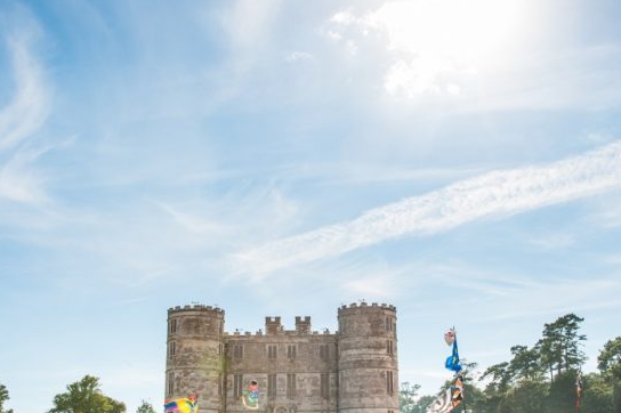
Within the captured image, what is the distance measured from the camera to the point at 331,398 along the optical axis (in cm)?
5897

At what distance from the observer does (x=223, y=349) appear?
198ft

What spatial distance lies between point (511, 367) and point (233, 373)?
106 ft

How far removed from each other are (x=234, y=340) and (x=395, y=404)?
1492 centimetres

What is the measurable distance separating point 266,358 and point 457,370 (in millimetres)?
41070

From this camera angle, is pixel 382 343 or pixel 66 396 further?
pixel 66 396

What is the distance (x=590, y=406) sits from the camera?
2415 inches

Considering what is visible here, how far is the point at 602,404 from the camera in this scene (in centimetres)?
6084

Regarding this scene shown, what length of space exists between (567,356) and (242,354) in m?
34.3

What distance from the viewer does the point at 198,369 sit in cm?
5737

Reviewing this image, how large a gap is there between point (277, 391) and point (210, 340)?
7303 mm

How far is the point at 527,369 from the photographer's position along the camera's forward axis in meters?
74.6

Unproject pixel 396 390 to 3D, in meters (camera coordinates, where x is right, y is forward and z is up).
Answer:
(7.20, 58.05, -15.46)

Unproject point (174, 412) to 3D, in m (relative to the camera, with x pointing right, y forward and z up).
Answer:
(-11.23, 56.63, -16.99)

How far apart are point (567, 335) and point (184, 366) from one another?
131 feet

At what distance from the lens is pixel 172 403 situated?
4612cm

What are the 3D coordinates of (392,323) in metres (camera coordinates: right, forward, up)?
(6.95, 59.50, -10.03)

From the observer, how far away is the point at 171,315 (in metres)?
59.2

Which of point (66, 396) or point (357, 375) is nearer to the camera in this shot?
point (357, 375)

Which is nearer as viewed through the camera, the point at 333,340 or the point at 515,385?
the point at 333,340

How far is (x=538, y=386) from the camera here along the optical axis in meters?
66.9
